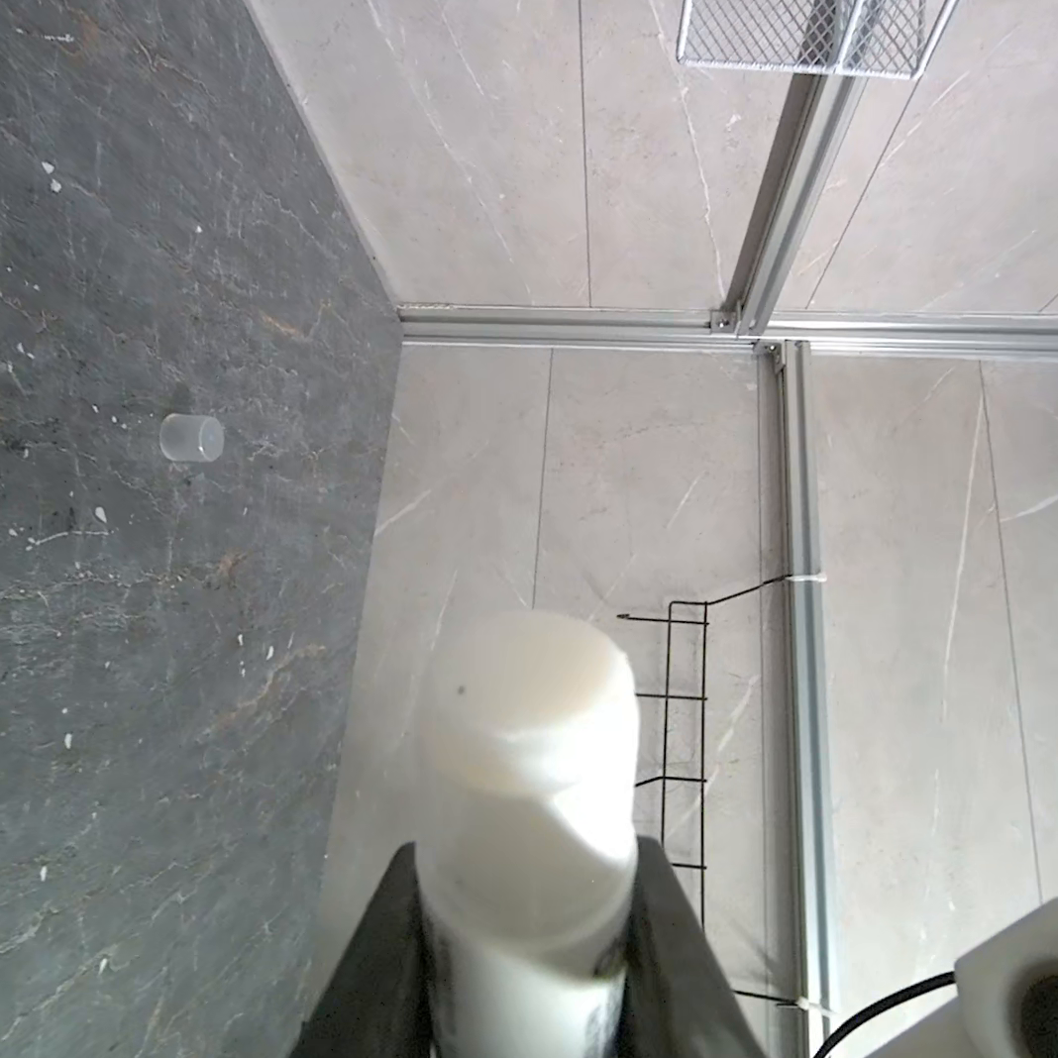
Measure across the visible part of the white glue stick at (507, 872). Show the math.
Physical size ≈ 2.3 cm
Opposite edges: (417, 872), (633, 872)
Apparent size = 633 − 417 = 216 px
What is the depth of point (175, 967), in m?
0.420
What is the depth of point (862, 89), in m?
0.482
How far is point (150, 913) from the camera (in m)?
0.393
